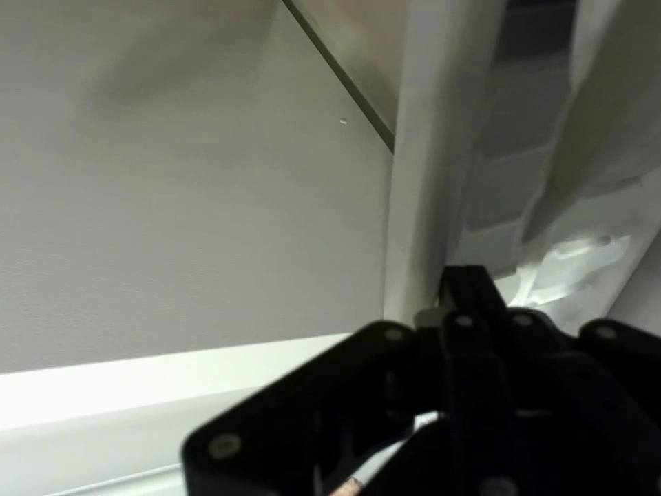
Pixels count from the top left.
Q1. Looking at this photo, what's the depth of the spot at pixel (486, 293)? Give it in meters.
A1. Approximately 0.141 m.

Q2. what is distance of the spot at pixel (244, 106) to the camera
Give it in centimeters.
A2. That's 69.2 cm.

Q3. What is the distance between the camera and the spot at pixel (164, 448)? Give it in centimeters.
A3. Somewhere near 40.7 cm.

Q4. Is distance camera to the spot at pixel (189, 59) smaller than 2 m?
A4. Yes.

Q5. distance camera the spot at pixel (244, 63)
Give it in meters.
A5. Estimated at 0.795 m.

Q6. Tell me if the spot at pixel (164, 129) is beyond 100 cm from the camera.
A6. No.

